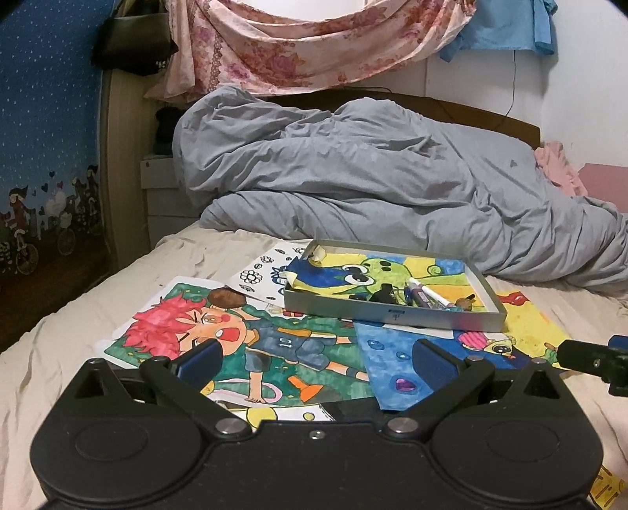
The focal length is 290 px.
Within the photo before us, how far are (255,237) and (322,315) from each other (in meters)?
0.361

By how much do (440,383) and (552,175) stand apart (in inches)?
43.32

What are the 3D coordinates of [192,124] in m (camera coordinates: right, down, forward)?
(-0.387, -0.452, 0.770)

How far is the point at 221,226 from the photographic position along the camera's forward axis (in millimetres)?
768

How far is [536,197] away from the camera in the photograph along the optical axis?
1.861 feet

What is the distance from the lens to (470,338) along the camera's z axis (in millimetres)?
383

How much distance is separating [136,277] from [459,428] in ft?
1.882

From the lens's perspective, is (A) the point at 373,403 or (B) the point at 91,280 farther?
(B) the point at 91,280

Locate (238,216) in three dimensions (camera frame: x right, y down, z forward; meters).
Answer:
(-0.209, -0.140, 0.745)

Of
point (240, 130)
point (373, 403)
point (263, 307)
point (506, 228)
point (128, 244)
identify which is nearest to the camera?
point (373, 403)

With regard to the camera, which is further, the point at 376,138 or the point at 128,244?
the point at 128,244

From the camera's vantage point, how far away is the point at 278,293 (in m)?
0.486

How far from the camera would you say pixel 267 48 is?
0.959 metres

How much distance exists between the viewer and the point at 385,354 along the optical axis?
355mm

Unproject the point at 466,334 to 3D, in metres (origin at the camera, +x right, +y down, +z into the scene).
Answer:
(0.222, 0.097, 0.393)

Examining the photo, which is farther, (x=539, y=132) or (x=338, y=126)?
(x=539, y=132)

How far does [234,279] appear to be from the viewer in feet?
1.662

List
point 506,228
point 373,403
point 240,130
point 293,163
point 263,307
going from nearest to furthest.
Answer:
point 373,403
point 263,307
point 506,228
point 293,163
point 240,130

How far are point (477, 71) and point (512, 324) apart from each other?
4.543ft

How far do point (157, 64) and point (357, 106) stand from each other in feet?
2.562

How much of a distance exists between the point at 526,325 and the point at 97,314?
692 millimetres

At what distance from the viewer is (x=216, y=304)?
1.414 feet

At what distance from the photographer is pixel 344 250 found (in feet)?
2.125
